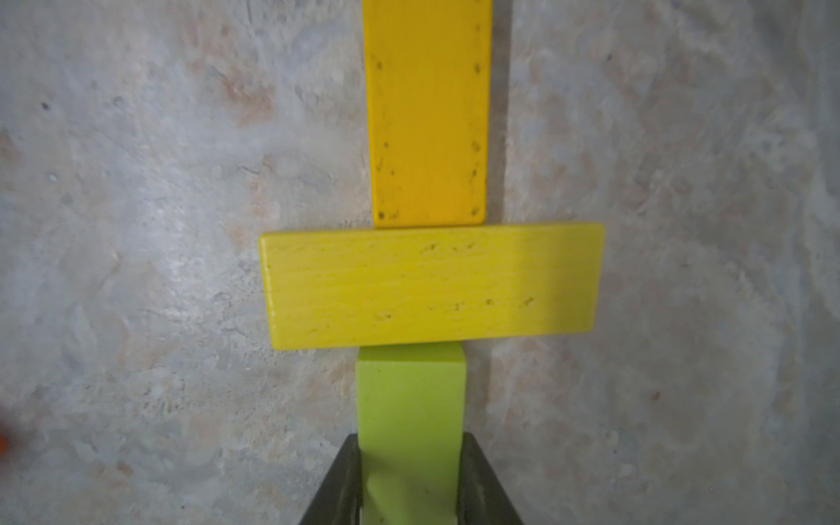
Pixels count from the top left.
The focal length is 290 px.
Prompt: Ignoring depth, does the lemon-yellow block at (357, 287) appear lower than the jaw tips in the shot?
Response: no

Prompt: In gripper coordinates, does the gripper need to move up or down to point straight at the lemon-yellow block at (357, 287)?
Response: up

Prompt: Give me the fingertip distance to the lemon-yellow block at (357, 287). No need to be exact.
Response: 2 inches

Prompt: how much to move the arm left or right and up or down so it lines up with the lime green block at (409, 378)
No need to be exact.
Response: 0 inches to the right, then 1 inch up

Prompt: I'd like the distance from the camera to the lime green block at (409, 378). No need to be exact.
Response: 3 inches

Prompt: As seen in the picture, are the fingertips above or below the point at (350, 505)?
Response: above

